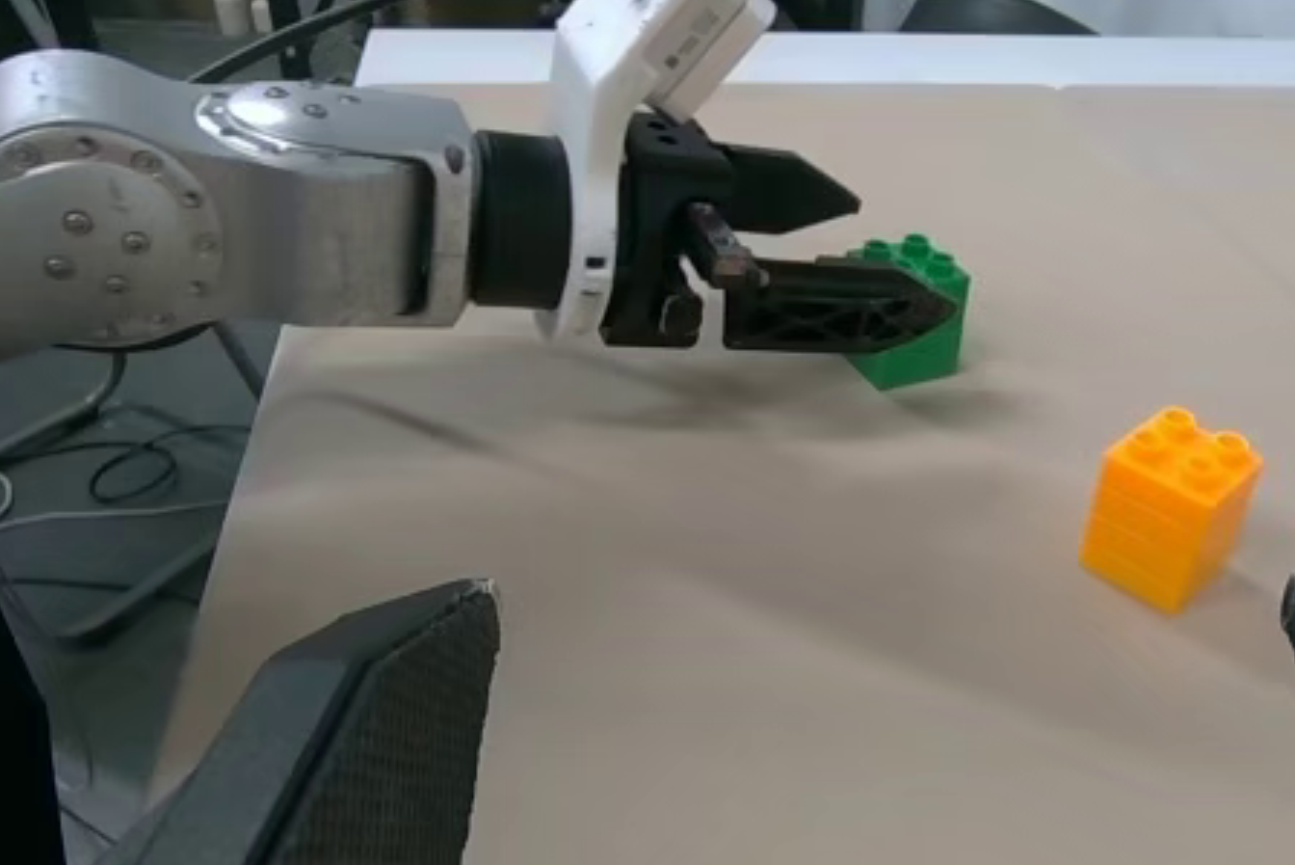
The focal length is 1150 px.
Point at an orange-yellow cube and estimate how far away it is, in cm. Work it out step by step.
Pixel: (1166, 504)
Opposite edges: (1128, 594), (1201, 427)
Size in the image = √((1201 − 1128)² + (594 − 427)²) = 182 px
Physical size ≈ 4.8 cm
Depth = focal length × physical size ÷ size in the image = 1150 × 4.8 ÷ 182 = 30.3 cm
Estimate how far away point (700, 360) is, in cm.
38.1
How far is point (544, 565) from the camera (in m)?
0.293
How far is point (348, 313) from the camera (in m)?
0.302
